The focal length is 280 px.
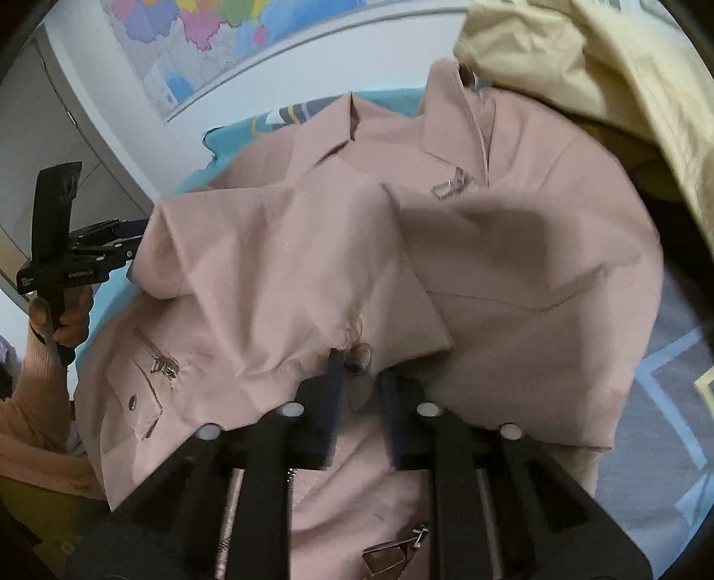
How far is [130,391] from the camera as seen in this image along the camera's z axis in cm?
15.8

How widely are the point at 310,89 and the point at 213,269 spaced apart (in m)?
0.321

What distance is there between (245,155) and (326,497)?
0.336m

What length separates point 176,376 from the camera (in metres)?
0.156

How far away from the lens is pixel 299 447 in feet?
0.214

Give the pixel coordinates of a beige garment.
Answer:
(602, 67)

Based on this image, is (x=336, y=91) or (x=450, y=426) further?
(x=336, y=91)

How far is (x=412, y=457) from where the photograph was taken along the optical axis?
0.064 m

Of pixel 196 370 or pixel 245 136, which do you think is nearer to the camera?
pixel 196 370

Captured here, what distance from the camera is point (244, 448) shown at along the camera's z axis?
63 mm

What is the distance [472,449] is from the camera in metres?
0.060

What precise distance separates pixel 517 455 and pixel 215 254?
16.0 cm

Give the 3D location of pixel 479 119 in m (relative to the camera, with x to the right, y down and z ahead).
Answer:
(0.086, -0.124, 0.152)

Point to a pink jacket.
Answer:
[512,249]

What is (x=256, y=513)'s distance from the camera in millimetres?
41

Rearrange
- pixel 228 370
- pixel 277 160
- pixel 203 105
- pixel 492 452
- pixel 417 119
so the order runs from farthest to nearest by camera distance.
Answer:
pixel 203 105
pixel 277 160
pixel 417 119
pixel 228 370
pixel 492 452

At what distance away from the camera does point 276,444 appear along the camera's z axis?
6.3 cm

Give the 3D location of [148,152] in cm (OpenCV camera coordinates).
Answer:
(-82.5, -55.8, 73.7)

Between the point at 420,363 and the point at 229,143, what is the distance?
558 mm
